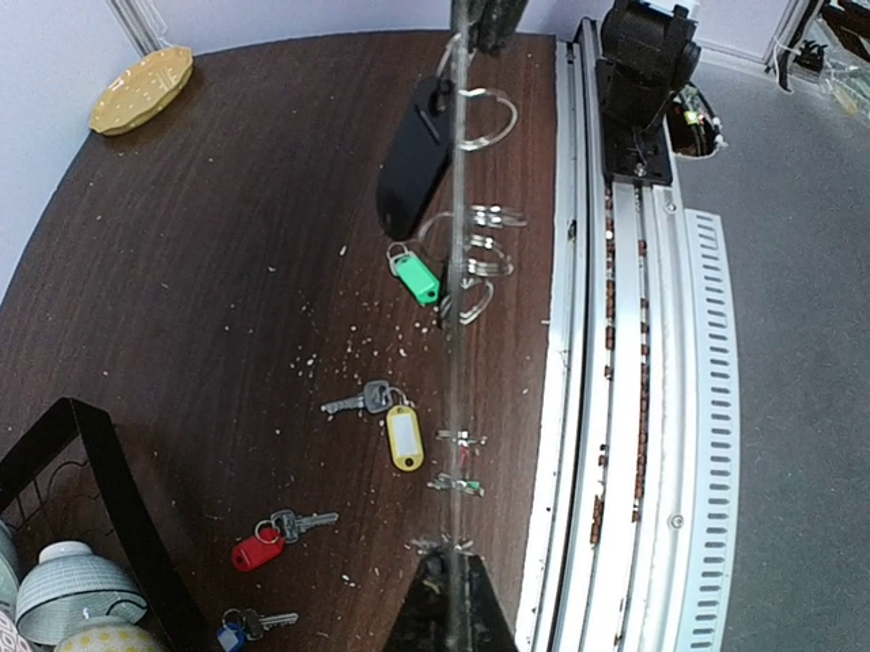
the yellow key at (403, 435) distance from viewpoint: 32.5cm
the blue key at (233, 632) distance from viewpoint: 27.5cm
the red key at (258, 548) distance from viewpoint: 30.0cm
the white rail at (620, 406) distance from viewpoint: 32.5cm
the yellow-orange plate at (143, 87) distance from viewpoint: 53.1cm
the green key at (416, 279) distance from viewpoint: 37.1cm
